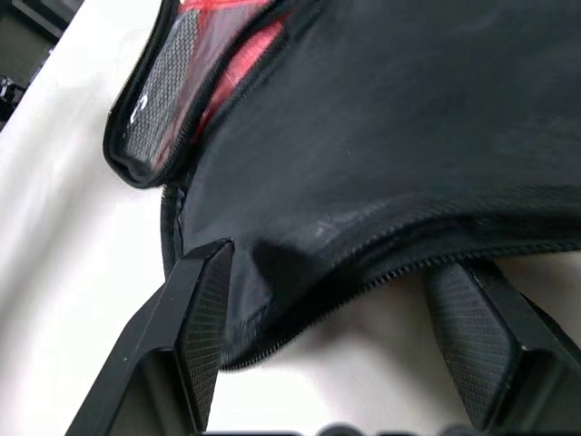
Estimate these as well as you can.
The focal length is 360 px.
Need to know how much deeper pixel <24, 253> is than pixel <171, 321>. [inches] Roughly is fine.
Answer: 10
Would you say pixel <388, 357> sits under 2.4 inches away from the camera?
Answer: no
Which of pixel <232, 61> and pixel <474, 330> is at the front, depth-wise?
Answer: pixel <474, 330>
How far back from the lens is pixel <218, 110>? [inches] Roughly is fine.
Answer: 7
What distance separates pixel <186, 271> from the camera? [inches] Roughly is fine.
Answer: 3
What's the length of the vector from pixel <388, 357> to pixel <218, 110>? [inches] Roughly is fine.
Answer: 5
